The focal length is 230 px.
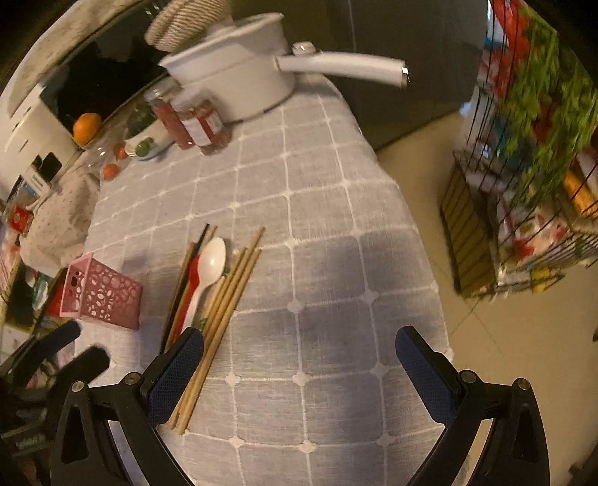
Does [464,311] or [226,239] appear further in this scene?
[464,311]

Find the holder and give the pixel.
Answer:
[101, 295]

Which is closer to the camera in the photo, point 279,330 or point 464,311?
point 279,330

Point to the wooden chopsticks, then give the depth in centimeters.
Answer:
(224, 299), 23.3 centimeters

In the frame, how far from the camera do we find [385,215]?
0.782ft

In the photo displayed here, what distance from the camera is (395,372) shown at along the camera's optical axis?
0.18 metres

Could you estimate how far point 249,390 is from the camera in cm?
19.7

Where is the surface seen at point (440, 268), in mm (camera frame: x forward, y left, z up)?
(505, -352, -14)

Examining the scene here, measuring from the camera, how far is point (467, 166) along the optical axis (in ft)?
1.12

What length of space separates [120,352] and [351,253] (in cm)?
33.8

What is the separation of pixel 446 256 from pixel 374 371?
0.47 m

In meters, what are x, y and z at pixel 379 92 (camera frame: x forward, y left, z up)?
(0.452, -0.205, 0.442)

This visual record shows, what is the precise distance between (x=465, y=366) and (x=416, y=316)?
1.364ft

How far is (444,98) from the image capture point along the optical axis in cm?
59.3

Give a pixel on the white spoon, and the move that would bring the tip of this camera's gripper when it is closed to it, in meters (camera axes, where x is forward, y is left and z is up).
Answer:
(207, 273), offset (0.112, 0.104, 0.025)

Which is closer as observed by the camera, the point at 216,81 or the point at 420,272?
the point at 420,272

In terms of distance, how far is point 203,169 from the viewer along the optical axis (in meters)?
0.33

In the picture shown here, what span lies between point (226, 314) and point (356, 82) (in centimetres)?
53.3

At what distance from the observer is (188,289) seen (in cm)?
24.4

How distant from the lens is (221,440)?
17.6 centimetres
